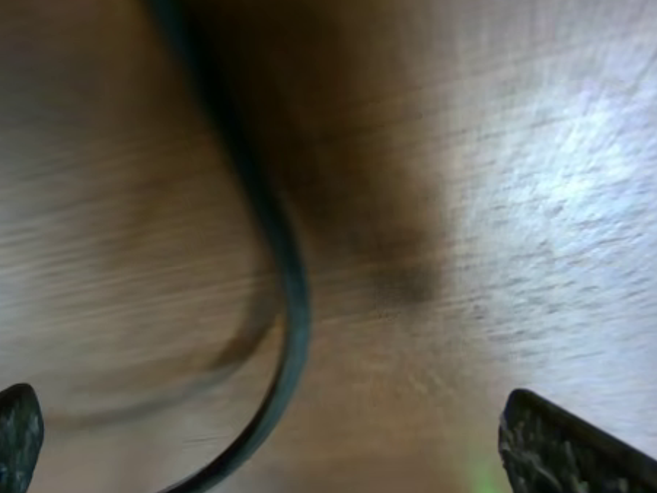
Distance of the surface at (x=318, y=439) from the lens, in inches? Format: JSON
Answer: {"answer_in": 5.9}
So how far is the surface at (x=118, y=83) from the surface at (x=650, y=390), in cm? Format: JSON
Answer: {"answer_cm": 15.7}
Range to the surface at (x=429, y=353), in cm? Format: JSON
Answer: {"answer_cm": 12.7}
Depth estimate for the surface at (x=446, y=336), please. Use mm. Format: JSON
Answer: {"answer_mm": 123}
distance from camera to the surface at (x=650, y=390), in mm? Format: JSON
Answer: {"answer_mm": 143}
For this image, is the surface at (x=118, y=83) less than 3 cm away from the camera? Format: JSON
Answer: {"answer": false}
